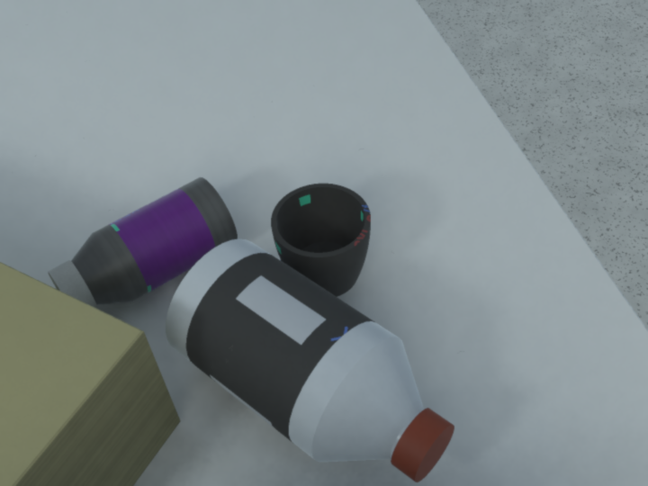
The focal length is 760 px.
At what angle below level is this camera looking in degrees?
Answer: Approximately 49 deg
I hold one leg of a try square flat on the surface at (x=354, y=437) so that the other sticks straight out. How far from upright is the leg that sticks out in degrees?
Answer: Approximately 68 deg
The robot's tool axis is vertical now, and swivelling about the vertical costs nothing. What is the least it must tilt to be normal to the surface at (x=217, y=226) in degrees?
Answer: Approximately 63 deg
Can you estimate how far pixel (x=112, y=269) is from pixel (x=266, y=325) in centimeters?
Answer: Approximately 11 cm
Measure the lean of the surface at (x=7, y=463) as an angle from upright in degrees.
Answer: Approximately 90 deg
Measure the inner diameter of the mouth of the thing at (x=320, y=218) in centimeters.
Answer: Approximately 5 cm
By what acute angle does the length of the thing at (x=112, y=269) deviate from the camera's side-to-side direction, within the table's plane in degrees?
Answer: Approximately 36 deg
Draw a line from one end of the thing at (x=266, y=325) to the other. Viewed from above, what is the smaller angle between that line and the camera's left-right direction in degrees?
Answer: Approximately 40 deg
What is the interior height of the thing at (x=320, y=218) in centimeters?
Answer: Approximately 4 cm
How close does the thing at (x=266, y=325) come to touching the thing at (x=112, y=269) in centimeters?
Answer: Approximately 3 cm
